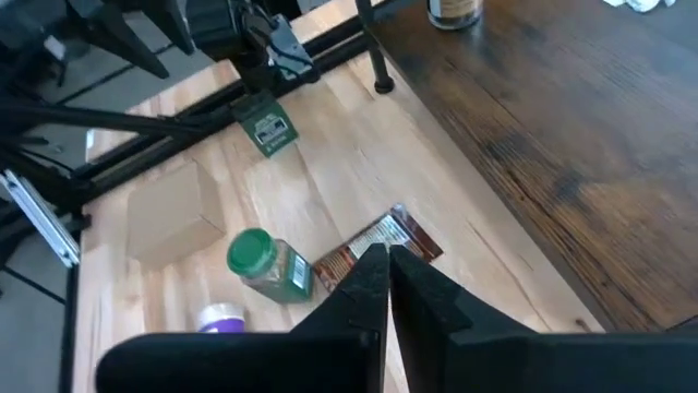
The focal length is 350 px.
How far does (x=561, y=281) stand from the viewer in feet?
1.08

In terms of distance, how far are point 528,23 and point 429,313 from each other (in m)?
0.39

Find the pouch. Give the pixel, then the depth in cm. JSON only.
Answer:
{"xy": [358, 240], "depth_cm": 40.8}

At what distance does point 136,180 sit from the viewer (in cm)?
57.5

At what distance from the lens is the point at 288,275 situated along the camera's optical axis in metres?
0.34

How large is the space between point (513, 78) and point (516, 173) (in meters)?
0.11

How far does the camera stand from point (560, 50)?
1.073ft

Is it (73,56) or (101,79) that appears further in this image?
(73,56)

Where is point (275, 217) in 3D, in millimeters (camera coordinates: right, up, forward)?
(-102, -26, 459)

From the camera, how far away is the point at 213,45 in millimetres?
461

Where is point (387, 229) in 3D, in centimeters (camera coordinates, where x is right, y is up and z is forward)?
(3.9, -3.7, 40.5)

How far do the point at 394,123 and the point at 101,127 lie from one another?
415mm

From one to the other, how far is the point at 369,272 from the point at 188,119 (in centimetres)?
57.3

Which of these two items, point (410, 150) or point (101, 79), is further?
point (101, 79)

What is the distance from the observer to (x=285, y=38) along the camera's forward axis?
0.61 metres

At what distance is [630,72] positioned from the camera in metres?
0.29

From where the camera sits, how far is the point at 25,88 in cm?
229.6

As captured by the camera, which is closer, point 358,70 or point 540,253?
point 540,253
